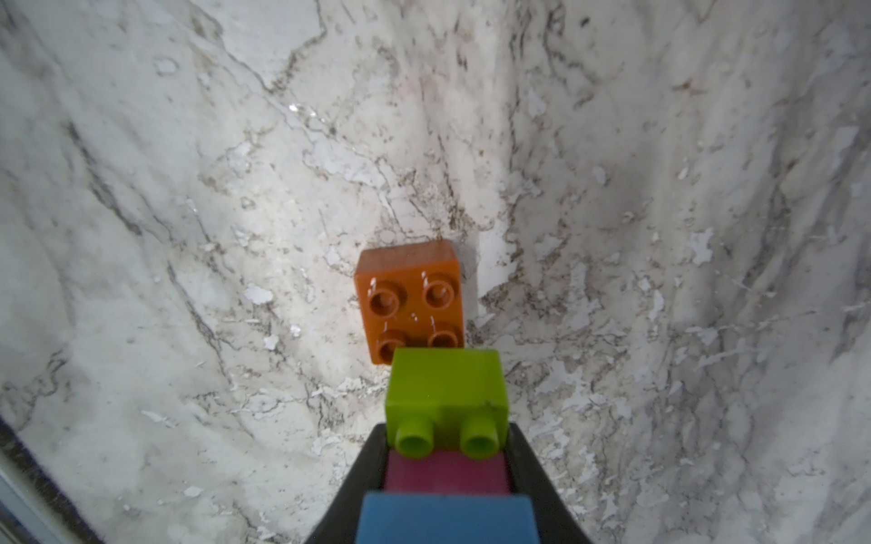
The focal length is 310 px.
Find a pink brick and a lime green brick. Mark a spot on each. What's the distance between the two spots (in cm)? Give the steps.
Pink brick: pixel (418, 477), depth: about 7.3 cm
Lime green brick: pixel (446, 406), depth: about 7.3 cm
Gap across the image: about 1.7 cm
Depth gap = 7.3 - 7.3 = 0.0 cm
Distance = sqrt(gap across the image^2 + depth gap^2) = sqrt(1.7^2 + 0.0^2) = 1.7 cm
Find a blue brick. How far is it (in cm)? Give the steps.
Position in the image: (400, 518)
Edge pixels: (360, 517), (534, 517)
Span in pixels = 534 - 360 = 174 px
Real span: about 3.2 cm
Depth = focal length * real span / span in pixels = 310 * 3.2 / 174 = 5.7 cm
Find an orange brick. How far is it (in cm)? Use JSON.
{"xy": [406, 278], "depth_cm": 9.1}
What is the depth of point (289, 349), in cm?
11.7
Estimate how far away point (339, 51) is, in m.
0.084
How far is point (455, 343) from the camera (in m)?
0.097
